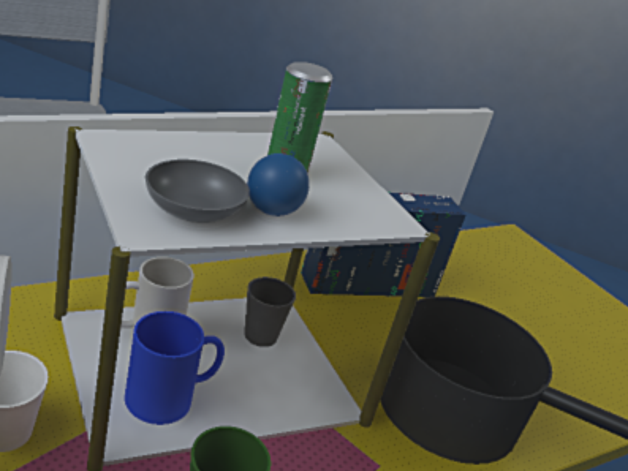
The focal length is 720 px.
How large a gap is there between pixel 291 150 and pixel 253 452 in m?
0.330

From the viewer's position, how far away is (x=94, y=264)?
1268 mm

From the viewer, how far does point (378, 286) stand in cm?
120.8

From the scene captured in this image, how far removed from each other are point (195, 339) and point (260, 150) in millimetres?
248

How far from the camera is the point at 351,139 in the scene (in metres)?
1.431

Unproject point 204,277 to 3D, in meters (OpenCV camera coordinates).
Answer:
(-0.176, 0.067, 1.145)

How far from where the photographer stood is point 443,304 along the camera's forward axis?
1051mm

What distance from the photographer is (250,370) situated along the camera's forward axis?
38.37 inches

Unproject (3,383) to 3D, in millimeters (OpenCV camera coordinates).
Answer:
(-356, 170, 804)

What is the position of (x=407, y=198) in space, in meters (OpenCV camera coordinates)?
(0.150, -0.061, 1.176)

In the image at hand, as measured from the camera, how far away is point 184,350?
0.891 m

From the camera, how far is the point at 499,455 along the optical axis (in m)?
0.952

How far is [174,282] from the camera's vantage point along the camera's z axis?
974 millimetres

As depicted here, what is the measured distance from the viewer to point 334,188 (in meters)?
0.860

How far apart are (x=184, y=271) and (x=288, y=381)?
8.05 inches
